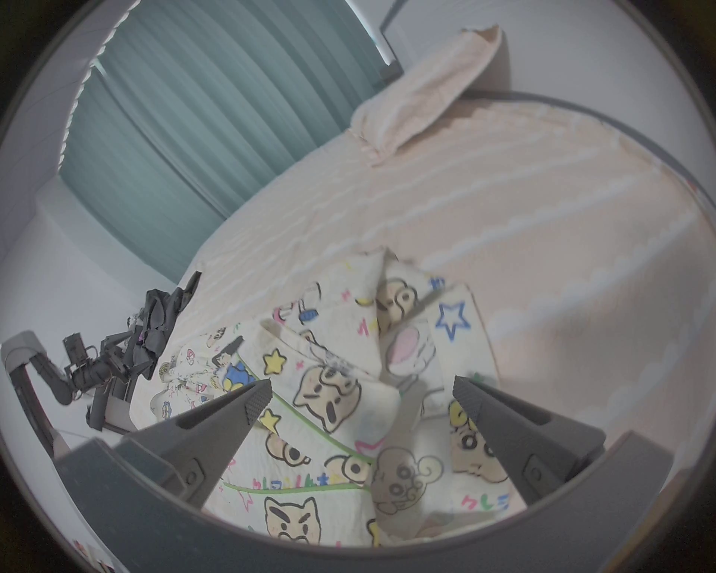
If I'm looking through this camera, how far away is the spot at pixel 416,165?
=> 27.5 centimetres.
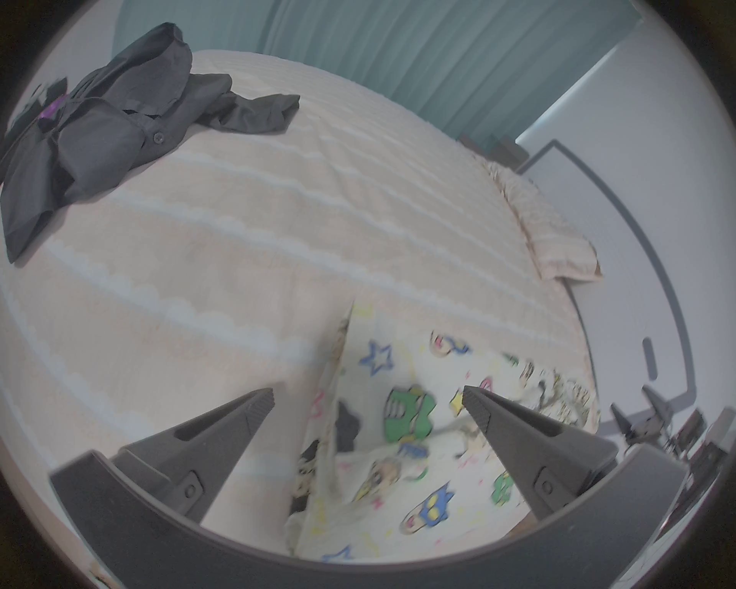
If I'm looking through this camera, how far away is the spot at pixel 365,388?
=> 12.6 centimetres.
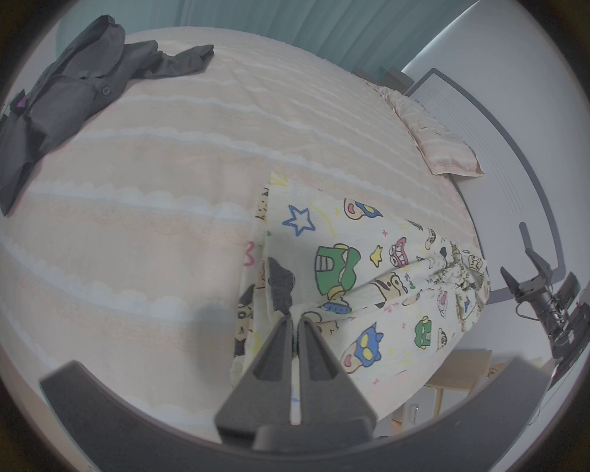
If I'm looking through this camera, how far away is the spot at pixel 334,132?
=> 23.1 centimetres.
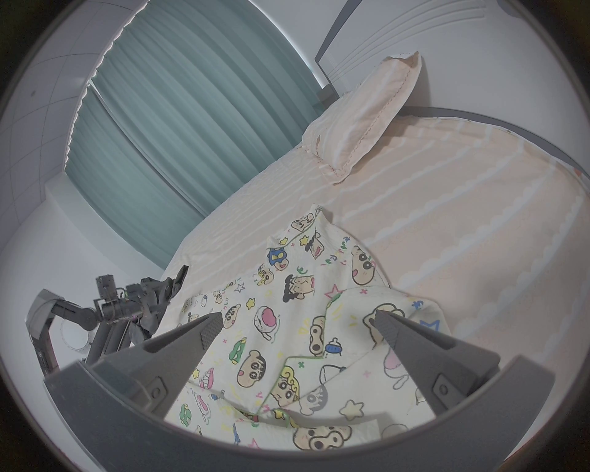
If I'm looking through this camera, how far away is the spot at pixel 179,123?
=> 108.7 centimetres.
